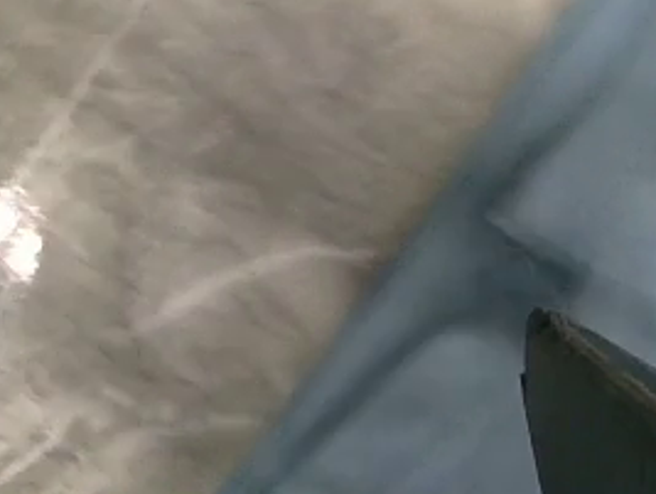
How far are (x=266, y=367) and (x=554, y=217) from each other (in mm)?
65

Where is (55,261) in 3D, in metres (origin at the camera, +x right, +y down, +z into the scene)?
(-0.054, 0.003, 0.188)

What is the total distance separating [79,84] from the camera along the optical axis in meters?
0.180

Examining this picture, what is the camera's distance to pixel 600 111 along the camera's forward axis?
18.8cm

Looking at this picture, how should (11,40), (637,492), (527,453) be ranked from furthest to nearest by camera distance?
1. (527,453)
2. (11,40)
3. (637,492)

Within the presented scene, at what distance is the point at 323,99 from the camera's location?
0.184 meters

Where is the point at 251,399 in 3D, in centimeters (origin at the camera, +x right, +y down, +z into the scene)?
(-1.6, 3.1, 19.8)

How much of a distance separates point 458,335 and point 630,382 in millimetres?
86

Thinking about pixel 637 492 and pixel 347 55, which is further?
pixel 347 55

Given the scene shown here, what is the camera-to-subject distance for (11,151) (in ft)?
0.598

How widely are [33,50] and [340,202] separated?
0.215 feet

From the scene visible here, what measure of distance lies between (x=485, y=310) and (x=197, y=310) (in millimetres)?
58

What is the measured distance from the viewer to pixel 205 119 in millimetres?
183

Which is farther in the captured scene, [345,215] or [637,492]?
[345,215]

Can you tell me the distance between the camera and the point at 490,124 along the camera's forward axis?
188 mm

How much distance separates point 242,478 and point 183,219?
56mm

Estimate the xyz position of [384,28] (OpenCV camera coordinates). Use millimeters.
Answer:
(11, -42, 182)

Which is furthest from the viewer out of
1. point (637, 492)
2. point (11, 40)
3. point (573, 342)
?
point (11, 40)

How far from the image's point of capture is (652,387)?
110 millimetres

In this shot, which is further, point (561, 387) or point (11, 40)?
point (11, 40)

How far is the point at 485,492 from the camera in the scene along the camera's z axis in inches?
8.12

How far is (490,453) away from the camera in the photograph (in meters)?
0.204

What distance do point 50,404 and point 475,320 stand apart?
0.088 m
